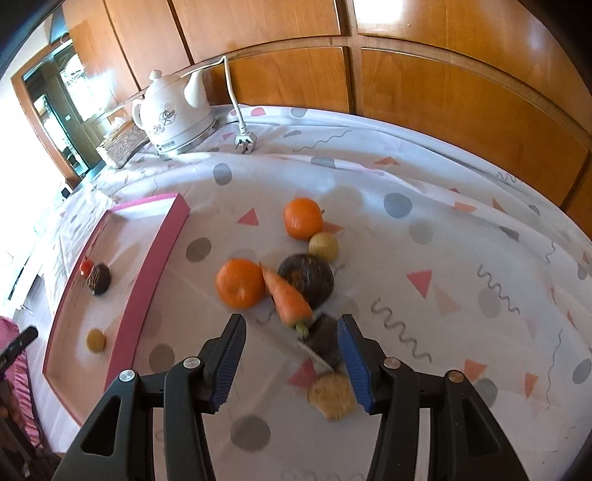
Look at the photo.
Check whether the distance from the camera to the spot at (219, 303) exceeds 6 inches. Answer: Yep
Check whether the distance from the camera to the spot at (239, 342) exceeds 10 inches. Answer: Nope
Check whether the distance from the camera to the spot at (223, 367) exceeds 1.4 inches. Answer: Yep
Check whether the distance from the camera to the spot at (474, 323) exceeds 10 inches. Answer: Nope
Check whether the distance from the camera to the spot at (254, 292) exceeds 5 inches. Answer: Yep
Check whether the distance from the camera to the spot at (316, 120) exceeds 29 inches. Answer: Nope
